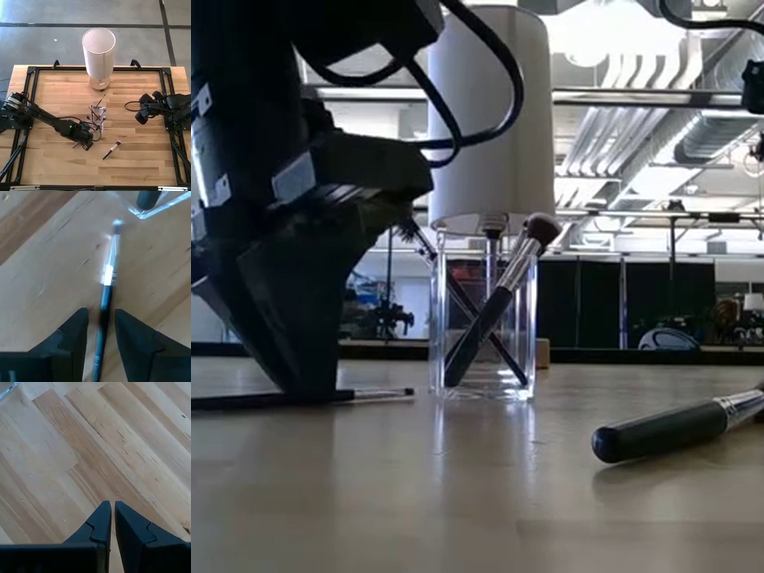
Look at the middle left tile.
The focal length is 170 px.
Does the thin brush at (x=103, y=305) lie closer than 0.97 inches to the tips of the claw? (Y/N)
Y
